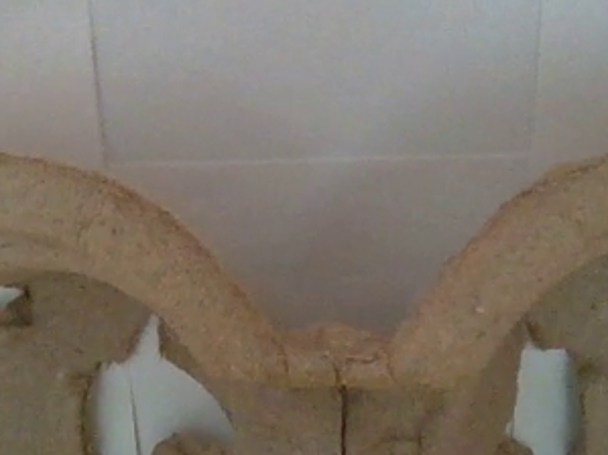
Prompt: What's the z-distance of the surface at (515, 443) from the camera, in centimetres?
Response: 12.0 centimetres.

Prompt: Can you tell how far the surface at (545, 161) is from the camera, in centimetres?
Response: 11.7 centimetres.

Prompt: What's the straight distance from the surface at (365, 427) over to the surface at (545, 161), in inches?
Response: 1.9 inches.

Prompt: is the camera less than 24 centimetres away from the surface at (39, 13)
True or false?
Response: True.

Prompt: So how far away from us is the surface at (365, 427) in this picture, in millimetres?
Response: 93 millimetres.

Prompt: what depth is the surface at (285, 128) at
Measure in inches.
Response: 4.5 inches.

